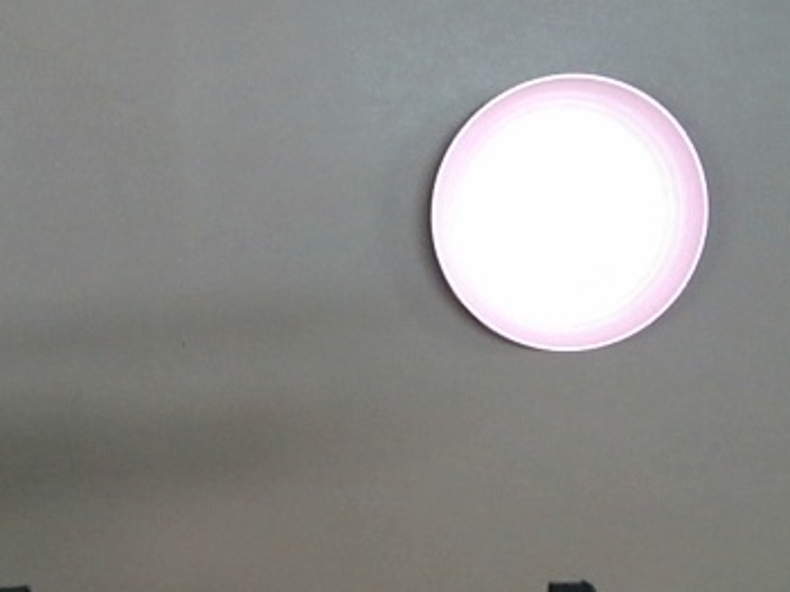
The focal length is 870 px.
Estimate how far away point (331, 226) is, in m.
0.645
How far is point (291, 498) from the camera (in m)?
0.671
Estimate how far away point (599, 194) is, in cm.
63.2
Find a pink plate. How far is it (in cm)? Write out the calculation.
Position in the image: (570, 212)
Edge pixels: (469, 312), (668, 113)
Span in the image = √((668 − 469)² + (312 − 113)²) = 281 px
Actual span ≈ 19.9 cm
Distance from the camera = focal length × actual span / span in the image = 870 × 19.9 / 281 = 61.6 cm
